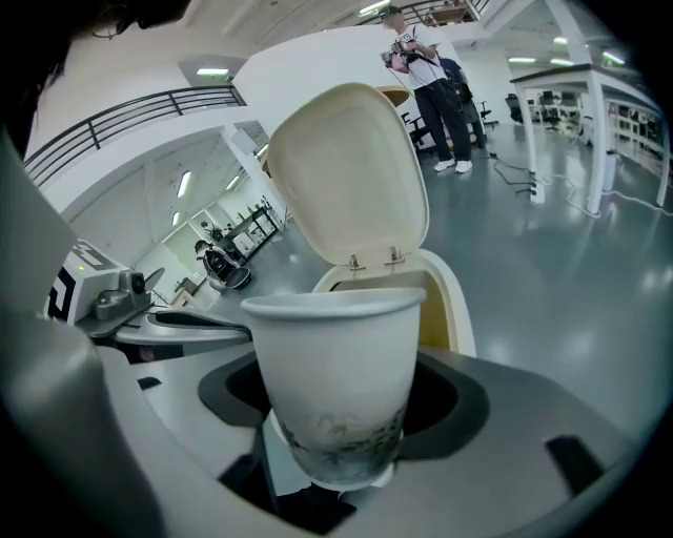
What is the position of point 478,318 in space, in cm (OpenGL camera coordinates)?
(46.1, -16.4, -40.1)

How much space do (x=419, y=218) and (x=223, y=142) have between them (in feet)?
15.650

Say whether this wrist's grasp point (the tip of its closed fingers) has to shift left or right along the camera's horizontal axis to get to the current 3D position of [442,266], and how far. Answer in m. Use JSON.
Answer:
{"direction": "right", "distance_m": 0.141}

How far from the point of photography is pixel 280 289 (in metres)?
1.163

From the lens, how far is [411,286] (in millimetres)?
229

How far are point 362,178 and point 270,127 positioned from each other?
389.8 cm

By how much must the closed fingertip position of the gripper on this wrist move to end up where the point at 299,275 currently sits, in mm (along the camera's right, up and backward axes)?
(-278, -2, -1066)

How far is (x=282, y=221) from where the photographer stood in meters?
3.045

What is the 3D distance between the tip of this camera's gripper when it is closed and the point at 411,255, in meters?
0.176

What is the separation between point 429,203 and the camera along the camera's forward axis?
1030 millimetres

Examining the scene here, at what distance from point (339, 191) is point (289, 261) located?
1.342m

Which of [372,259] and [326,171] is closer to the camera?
[326,171]

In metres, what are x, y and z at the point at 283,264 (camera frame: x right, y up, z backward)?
(-0.520, 0.041, -1.491)

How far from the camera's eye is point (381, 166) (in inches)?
6.68

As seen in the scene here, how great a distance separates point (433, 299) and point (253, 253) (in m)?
2.755

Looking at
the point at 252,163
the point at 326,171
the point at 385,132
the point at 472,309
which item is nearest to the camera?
the point at 385,132

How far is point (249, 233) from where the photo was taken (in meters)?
2.639

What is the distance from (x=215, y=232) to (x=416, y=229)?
456.2 cm

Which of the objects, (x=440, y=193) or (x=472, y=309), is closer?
(x=472, y=309)

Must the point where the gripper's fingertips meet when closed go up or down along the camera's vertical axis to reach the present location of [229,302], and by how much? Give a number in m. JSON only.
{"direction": "down", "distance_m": 0.316}

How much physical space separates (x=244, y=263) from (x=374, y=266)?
2616mm

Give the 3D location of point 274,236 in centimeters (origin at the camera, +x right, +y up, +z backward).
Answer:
(-105.5, 53.8, -256.9)

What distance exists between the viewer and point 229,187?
18.000 ft

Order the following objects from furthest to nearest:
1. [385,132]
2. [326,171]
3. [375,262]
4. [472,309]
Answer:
[472,309]
[375,262]
[326,171]
[385,132]

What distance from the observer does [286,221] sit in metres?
2.976

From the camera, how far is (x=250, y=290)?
1442 millimetres

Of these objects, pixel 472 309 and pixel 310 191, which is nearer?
pixel 310 191
